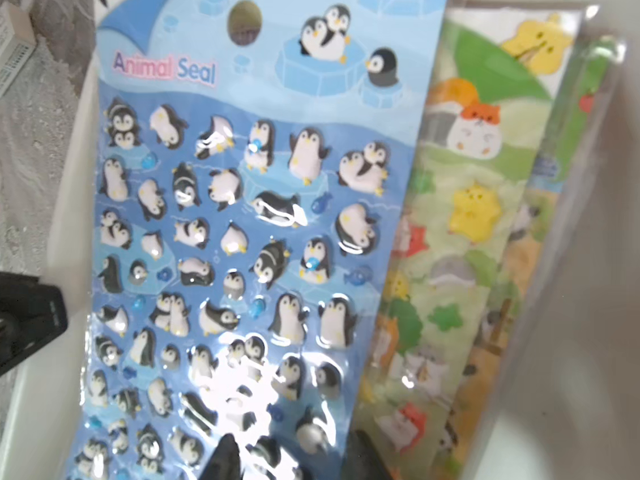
Seen in this image, does the box @ (7, 44) lie right or left of the gripper?
A: right
B: left
B: left
If the goal is to widen the gap to the box @ (7, 44), should the gripper travel up or down in the image?
A: down
B: up
A: down
